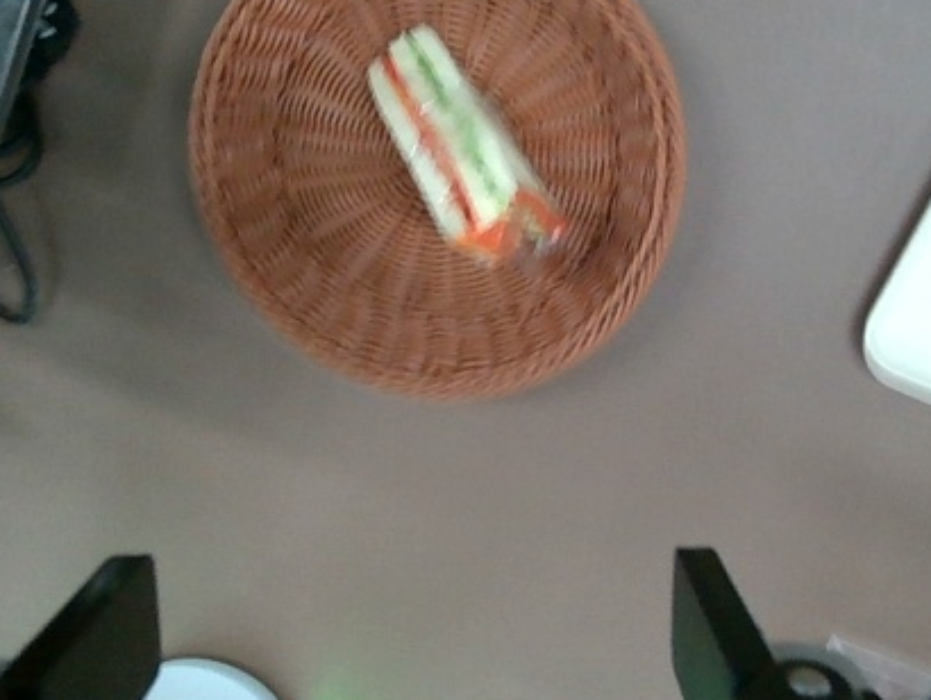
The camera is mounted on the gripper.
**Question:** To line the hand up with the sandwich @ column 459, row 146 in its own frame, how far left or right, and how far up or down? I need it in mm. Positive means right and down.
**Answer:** (-26, -66)

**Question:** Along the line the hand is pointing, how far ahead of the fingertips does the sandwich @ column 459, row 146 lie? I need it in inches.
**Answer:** 12.4

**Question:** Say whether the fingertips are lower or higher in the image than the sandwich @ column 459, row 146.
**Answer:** lower

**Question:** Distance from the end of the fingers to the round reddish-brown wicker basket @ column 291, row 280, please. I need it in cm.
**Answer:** 43.2

